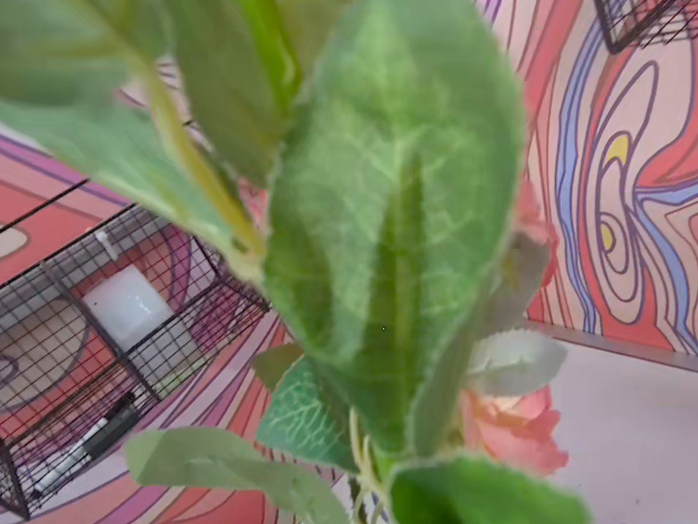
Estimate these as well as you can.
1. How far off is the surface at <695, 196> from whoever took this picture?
Somewhere near 19.1 inches.
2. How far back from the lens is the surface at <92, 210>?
Close to 23.0 inches.
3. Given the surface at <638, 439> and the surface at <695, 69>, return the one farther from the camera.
The surface at <638, 439> is deeper.
